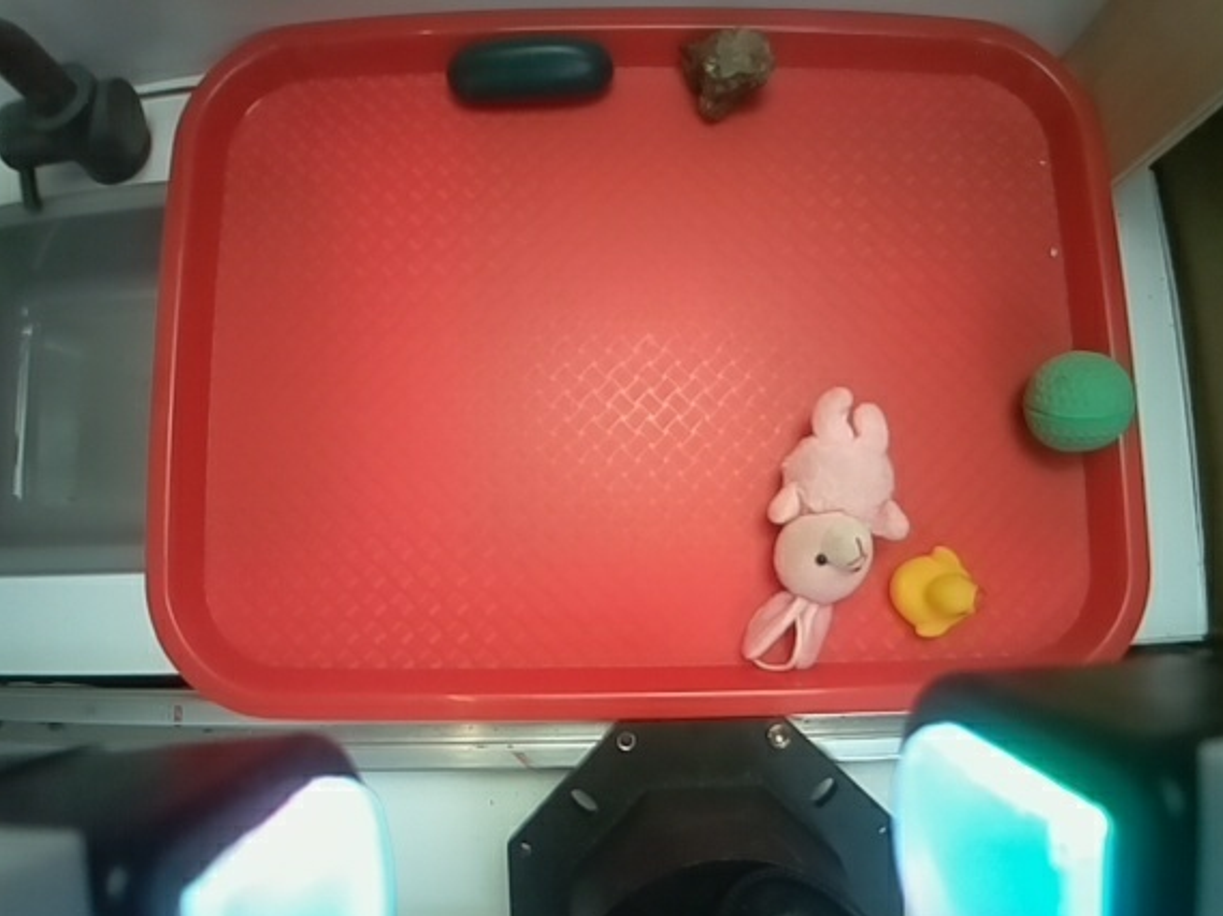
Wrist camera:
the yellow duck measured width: 0.03m
